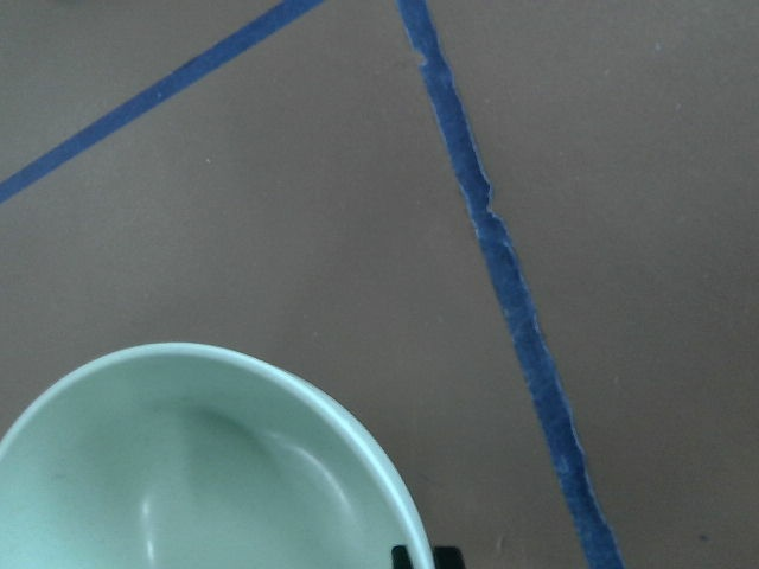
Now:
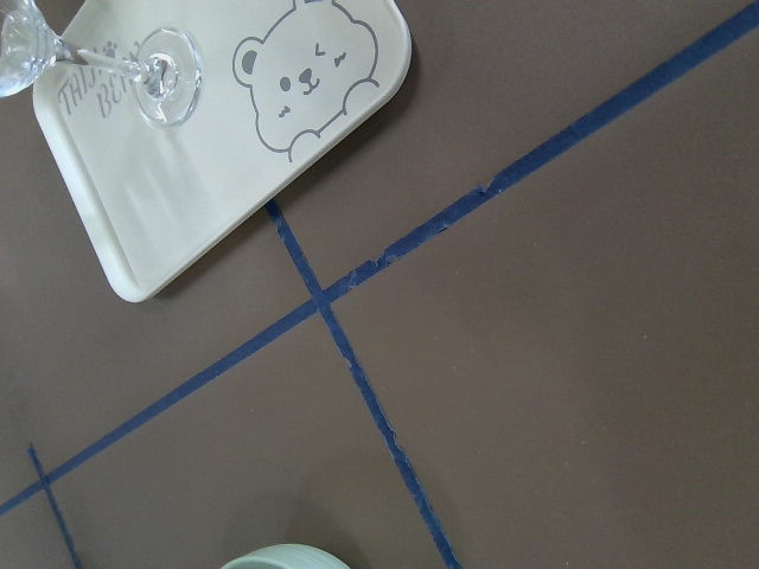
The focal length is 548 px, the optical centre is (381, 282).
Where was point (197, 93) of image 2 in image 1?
out of view
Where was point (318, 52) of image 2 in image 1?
out of view
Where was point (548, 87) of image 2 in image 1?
out of view
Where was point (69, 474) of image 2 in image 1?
out of view
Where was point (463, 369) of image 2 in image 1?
[682, 42]
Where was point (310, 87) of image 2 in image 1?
out of view
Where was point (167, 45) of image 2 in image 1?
out of view
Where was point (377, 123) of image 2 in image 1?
out of view
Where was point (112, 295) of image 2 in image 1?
out of view
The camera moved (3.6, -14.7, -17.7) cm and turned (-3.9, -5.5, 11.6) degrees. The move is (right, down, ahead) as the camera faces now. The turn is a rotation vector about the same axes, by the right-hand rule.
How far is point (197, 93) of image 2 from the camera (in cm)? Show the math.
In image 1: out of view, so can't triangulate
Depth ≈ 39.2 cm
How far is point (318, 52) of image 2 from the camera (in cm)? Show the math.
In image 1: out of view, so can't triangulate
Depth ≈ 34.0 cm
